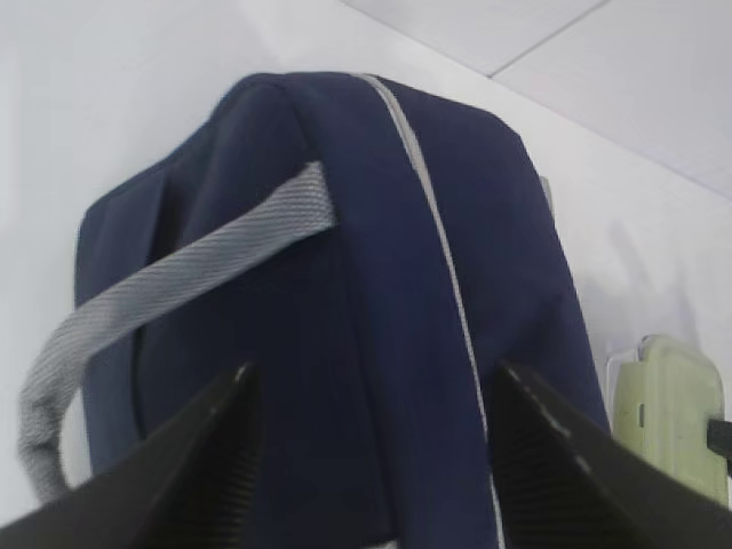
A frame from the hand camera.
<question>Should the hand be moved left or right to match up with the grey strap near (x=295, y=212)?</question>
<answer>left</answer>
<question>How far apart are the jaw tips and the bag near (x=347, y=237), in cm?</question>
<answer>roughly 5.2 cm</answer>
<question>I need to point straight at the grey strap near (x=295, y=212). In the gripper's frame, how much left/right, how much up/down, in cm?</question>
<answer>2.3 cm left; 3.1 cm up</answer>
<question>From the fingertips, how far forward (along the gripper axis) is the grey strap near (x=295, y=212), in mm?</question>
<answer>roughly 52 mm</answer>
